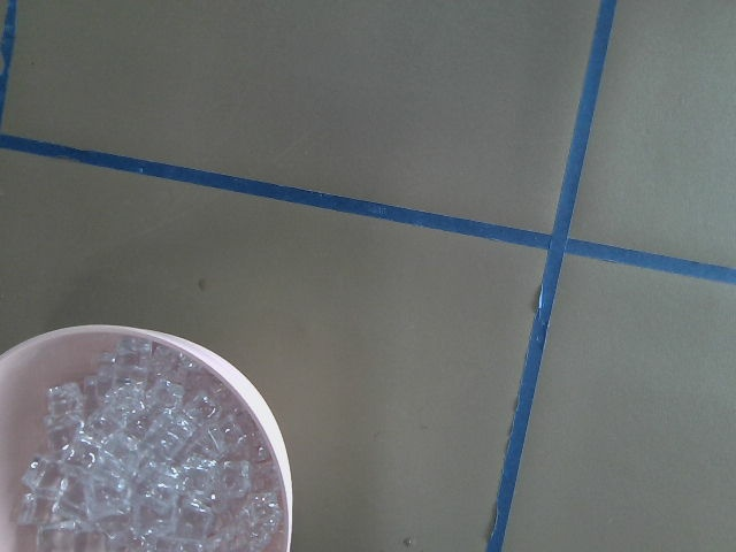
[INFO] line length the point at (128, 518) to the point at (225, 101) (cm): 28.3
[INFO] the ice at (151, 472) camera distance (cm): 33.6
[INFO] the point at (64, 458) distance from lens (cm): 33.9
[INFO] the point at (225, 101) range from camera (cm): 36.8
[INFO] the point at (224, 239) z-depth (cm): 37.1
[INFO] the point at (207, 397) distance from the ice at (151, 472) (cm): 6.1
